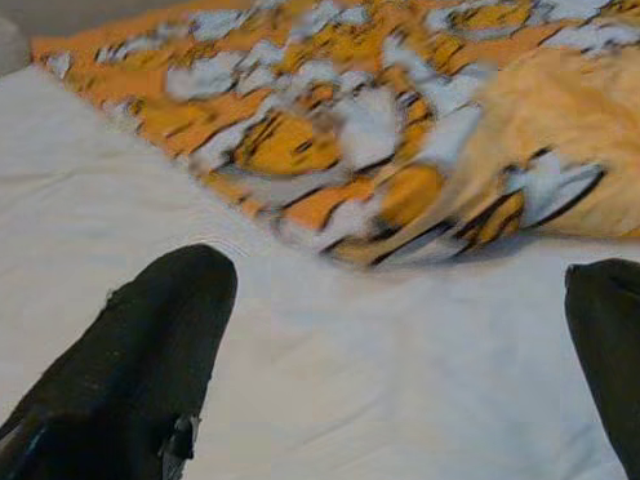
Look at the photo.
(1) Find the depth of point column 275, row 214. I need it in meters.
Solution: About 0.475 m.
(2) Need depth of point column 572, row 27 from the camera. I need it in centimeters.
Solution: 67.4 cm, roughly.
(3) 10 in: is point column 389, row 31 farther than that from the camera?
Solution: yes
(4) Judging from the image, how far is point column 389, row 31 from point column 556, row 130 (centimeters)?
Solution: My estimate is 38.8 cm.
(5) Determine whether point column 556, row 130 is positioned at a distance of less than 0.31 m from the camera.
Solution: no
